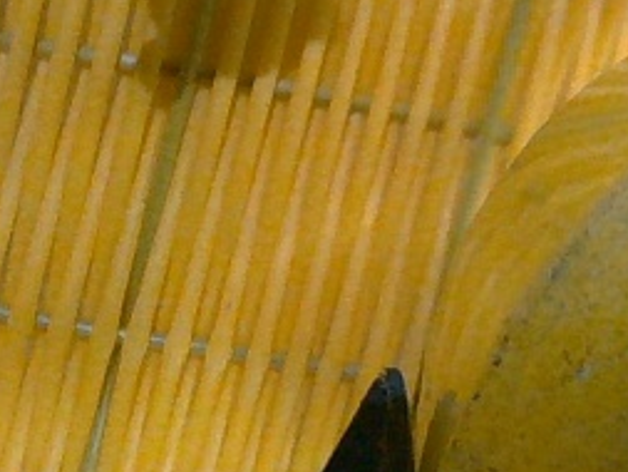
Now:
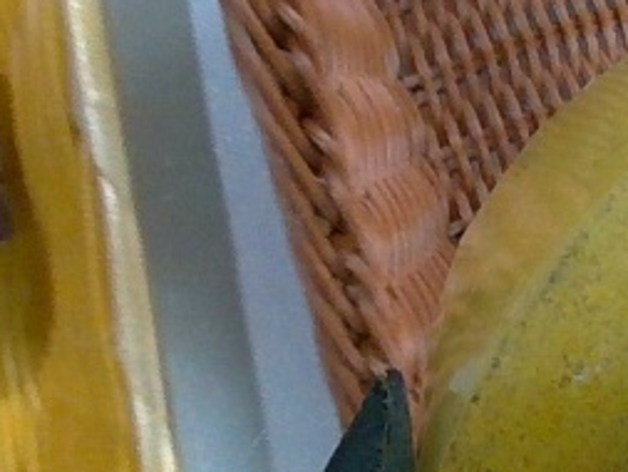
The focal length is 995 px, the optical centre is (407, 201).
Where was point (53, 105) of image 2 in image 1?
out of view
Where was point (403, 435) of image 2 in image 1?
on the gripper
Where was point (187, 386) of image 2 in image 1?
out of view
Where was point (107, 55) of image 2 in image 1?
out of view
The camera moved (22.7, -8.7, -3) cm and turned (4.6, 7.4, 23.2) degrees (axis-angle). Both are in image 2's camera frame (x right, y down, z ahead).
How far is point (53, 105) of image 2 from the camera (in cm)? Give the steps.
Same point in image 1: out of view, so can't triangulate
Estimated depth: about 18.0 cm
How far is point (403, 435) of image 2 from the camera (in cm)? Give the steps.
Same point in image 1: it moves with the camera, so can't triangulate
Estimated depth: about 8.6 cm
